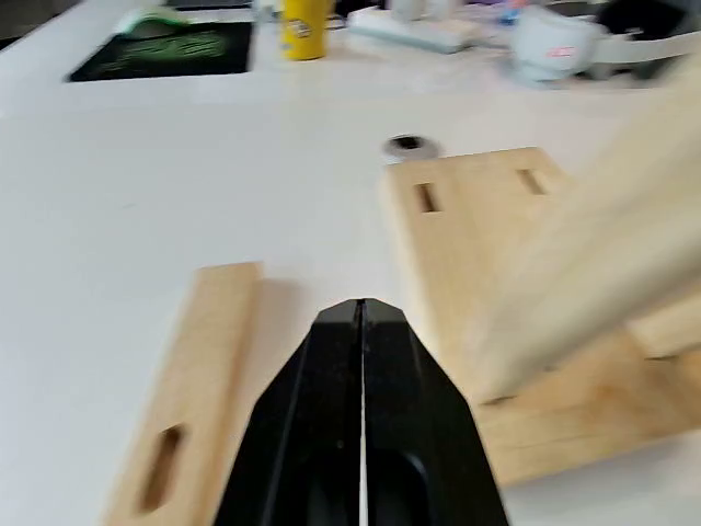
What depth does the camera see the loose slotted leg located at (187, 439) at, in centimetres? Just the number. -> 14
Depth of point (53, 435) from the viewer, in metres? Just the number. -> 0.16
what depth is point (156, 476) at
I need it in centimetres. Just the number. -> 13
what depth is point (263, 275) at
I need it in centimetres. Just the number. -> 23
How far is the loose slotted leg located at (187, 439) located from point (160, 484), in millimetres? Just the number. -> 18
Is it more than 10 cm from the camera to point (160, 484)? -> yes
